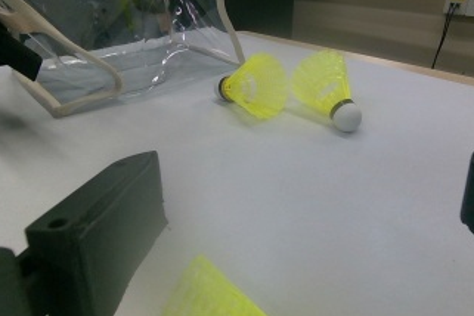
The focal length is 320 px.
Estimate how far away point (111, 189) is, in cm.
6.9
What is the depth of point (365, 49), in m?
1.67
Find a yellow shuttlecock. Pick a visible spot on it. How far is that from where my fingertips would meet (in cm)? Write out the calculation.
Where the fingertips would meet: pixel (308, 160), depth ≈ 11.2 cm
Yellow shuttlecock: pixel (321, 90), depth ≈ 30.8 cm
Forward = object depth - fingertip depth = 30.8 - 11.2 = 19.6 cm
Right of the fingertips ≈ 2.7 cm
Down from the fingertips ≈ -5.5 cm
Total distance = √(forward² + right² + down²) = √(19.6² + 2.7² + (-5.5)²) = 20.5 cm
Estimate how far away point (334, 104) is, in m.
0.30
